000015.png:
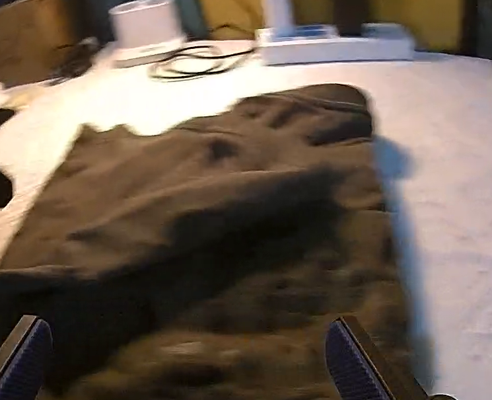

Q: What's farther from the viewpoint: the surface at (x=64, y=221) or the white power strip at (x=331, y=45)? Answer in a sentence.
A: Depth comparison of the surface at (x=64, y=221) and the white power strip at (x=331, y=45): the farther is the white power strip at (x=331, y=45).
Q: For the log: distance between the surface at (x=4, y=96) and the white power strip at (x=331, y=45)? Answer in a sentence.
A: distance from the surface at (x=4, y=96) to the white power strip at (x=331, y=45) is roughly 41.5 centimeters
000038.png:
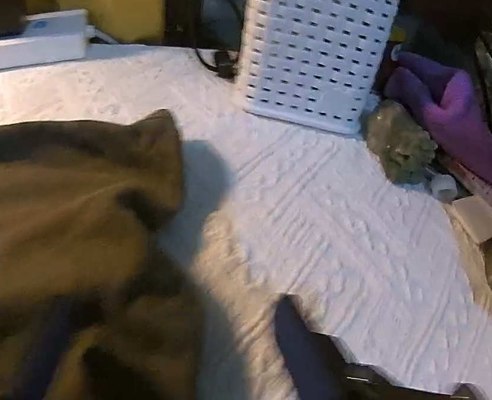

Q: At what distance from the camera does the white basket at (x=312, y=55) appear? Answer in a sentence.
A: In this image, the depth of the white basket at (x=312, y=55) is roughly 22.6 centimeters.
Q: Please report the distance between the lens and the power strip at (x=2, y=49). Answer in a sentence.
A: From the viewpoint of this photo, the power strip at (x=2, y=49) is 24.7 centimeters away.
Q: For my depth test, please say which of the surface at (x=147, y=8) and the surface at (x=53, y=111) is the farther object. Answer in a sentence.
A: From the camera's viewpoint, the farther of the surface at (x=147, y=8) and the surface at (x=53, y=111) is the surface at (x=147, y=8).
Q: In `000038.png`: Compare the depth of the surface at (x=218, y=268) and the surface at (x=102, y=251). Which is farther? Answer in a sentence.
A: Out of the surface at (x=218, y=268) and the surface at (x=102, y=251), the one further from the camera is the surface at (x=218, y=268).
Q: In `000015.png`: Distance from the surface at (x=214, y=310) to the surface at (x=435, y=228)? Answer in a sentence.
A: The 3D distance between the surface at (x=435, y=228) and the surface at (x=214, y=310) comes to 15.0 centimeters.
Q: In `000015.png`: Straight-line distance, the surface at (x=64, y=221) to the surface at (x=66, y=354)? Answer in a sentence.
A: Measured in 3D, the distance from the surface at (x=64, y=221) to the surface at (x=66, y=354) is 13.6 centimeters.
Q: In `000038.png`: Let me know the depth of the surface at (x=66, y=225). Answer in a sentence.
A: Along the camera's viewing axis, the surface at (x=66, y=225) is 15.6 centimeters out.
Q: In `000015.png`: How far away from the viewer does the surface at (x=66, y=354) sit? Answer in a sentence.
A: From the lens, the surface at (x=66, y=354) is about 16.6 centimeters away.
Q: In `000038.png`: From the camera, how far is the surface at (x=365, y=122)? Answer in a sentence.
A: Relative to the camera, the surface at (x=365, y=122) sits at a depth of 27.1 centimeters.
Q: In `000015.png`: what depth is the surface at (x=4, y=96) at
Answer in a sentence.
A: From the lens, the surface at (x=4, y=96) is about 45.1 centimeters away.
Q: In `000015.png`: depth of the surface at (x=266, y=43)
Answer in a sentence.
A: The range from the camera to the surface at (x=266, y=43) is 45.6 centimeters.
